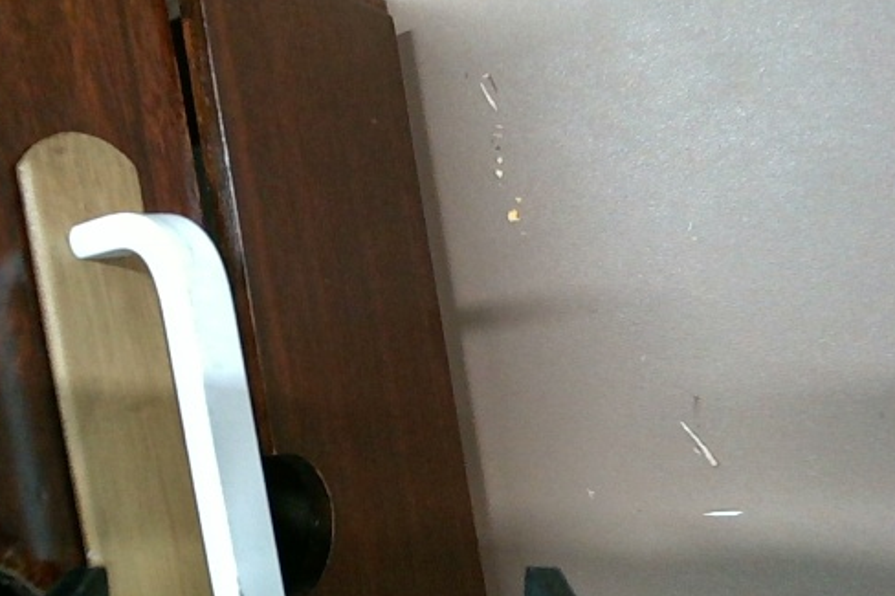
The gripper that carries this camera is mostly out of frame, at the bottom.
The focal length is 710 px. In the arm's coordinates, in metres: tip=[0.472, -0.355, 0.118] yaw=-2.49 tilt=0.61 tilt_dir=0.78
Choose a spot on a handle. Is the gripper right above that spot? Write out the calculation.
Handle: at (209, 417)
Going straight down, the gripper lands at: (315, 582)
Offset right in the picture ~ 0.000 m
Offset up in the picture ~ 0.048 m
Picture right, in the arm's axes = (cos(yaw), sin(yaw)) = (cos(-2.49), sin(-2.49)) = (-0.795, -0.606)
Picture up, in the arm's axes = (-sin(yaw), cos(yaw)) = (0.606, -0.795)
Move = offset right * picture right + offset up * picture up = 0.000 * (-0.795, -0.606) + 0.048 * (0.606, -0.795) = (0.029, -0.038) m
New position = tip + move = (0.472, -0.355) + (0.029, -0.038) = (0.501, -0.393) m
Distance to move = sqrt(0.029**2 + (-0.038)**2) = 0.048 m
Lined up (within 0.02 m)? 0.048 >= 0.02, so no
